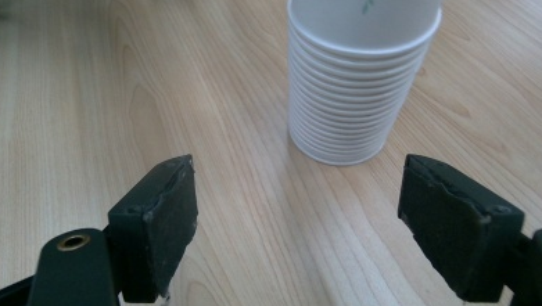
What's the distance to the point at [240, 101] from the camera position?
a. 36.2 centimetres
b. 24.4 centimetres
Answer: b
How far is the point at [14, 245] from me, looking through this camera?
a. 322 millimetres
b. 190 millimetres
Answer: b
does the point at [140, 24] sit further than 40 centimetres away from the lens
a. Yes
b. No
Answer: b
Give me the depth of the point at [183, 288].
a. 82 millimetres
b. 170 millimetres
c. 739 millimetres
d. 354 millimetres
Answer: b
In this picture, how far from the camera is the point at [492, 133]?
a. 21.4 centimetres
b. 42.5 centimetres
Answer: a
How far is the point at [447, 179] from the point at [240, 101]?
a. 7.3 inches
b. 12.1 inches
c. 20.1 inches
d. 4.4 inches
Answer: a
